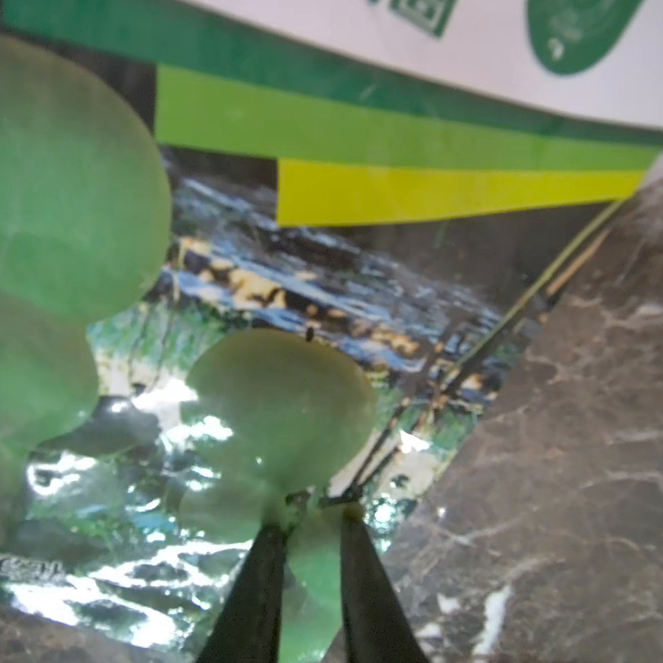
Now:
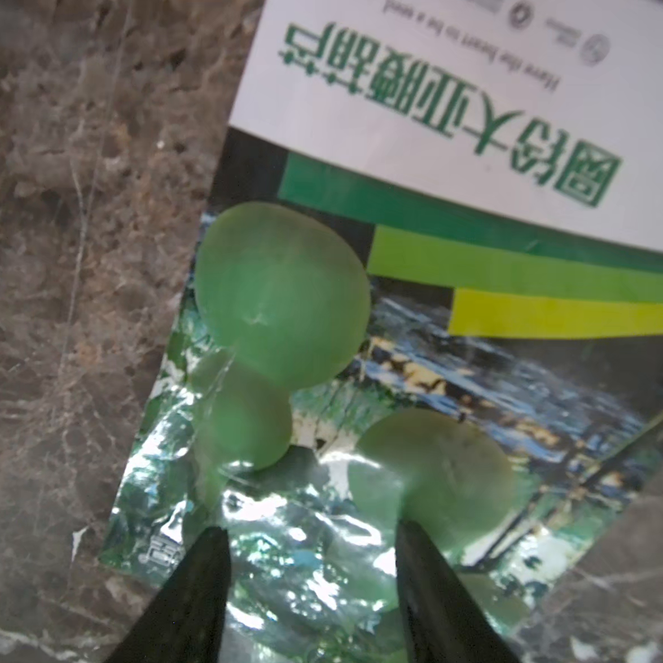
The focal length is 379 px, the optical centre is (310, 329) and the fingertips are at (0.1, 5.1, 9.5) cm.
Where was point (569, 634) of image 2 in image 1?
[436, 592]
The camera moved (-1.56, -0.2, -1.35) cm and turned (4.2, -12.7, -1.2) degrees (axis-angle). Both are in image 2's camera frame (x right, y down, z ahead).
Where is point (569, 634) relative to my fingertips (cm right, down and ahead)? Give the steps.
Match in image 1: (436, 592)
Lens distortion: small
Corrected for the turn = (436, 592) rotated by (-4.2, 12.7, 1.2) degrees = (543, 672)
Disparity in y = 672 - 634 = 38 px
Pixels from centre = 672 - 329 = 343 px
Depth = (focal length * move down - pixels from centre * move ahead) / disparity = (379 * (-0.2) - 343 * (-1.35)) / 38 = (-75.8 - (-463.05)) / 38 = 387.25 / 38 = 10.2 cm
Right of the camera ≈ 7.0 cm
Down from the camera ≈ 7.7 cm
Offset = (right, down, depth) - fingertips = (7.0, 7.7, 10.2) - (0.1, 5.1, 9.5) = (6.9, 2.6, 0.7) cm
Would closing now pinch that exact spot? no
